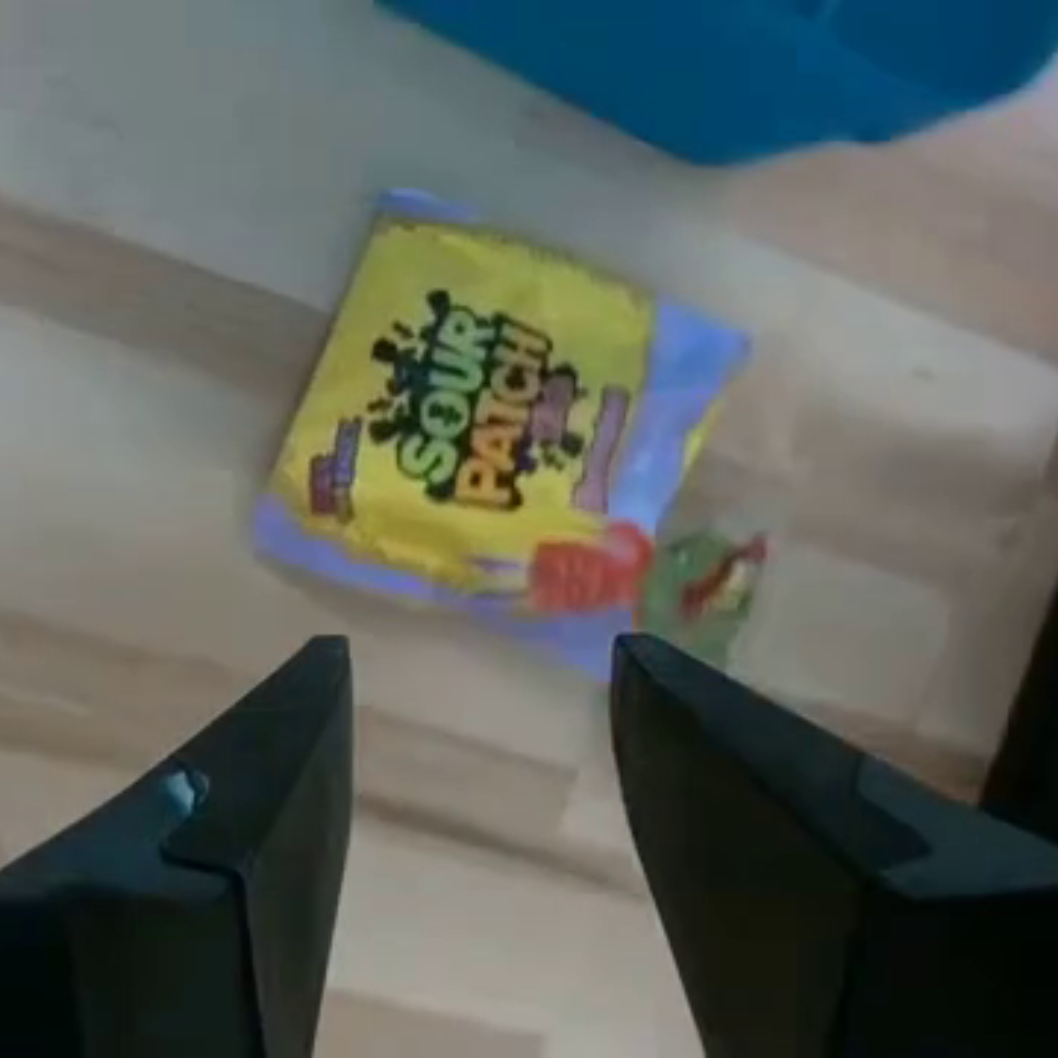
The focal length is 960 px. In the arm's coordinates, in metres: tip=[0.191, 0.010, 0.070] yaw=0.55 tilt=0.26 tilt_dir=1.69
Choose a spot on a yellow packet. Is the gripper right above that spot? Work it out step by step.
Yellow packet: at (480, 442)
Going straight down, the gripper lands at: (431, 572)
Error right in the picture ~ 0.009 m
Error up in the picture ~ 0.025 m
Picture right, in the arm's axes = (cos(yaw), sin(yaw)) = (cos(0.55), sin(0.55)) = (0.853, 0.523)
Picture up, in the arm's axes = (-sin(yaw), cos(yaw)) = (-0.523, 0.853)
Move = error right * picture right + error up * picture up = 0.009 * (0.853, 0.523) + 0.025 * (-0.523, 0.853) = (-0.005, 0.026) m
Target = tip + move = (0.191, 0.010) + (-0.005, 0.026) = (0.186, 0.036) m
Distance to move = sqrt((-0.005)**2 + 0.026**2) = 0.026 m
Lined up (within 0.02 m)? 0.026 >= 0.02, so no
